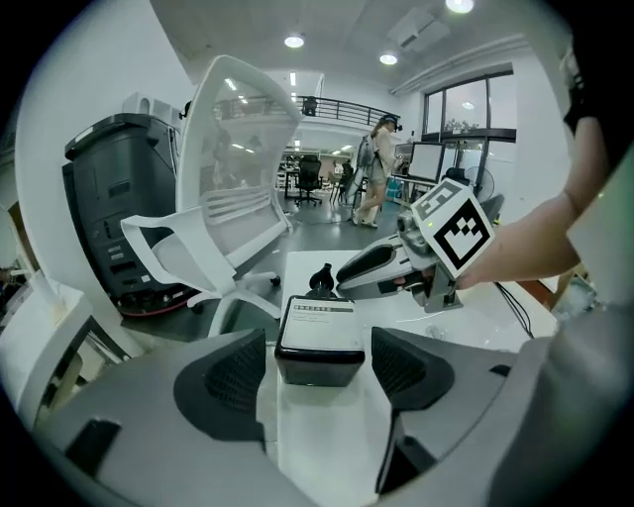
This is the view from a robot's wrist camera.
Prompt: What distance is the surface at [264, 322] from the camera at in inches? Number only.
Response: 27.0

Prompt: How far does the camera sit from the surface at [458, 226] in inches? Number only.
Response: 4.3

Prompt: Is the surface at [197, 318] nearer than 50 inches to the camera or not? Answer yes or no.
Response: yes

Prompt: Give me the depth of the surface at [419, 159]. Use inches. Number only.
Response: 53.5

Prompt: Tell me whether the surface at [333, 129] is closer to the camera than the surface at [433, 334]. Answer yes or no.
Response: no

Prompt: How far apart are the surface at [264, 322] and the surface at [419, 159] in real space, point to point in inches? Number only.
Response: 83.6

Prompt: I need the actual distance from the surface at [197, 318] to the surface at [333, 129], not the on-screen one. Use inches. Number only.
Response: 230.3

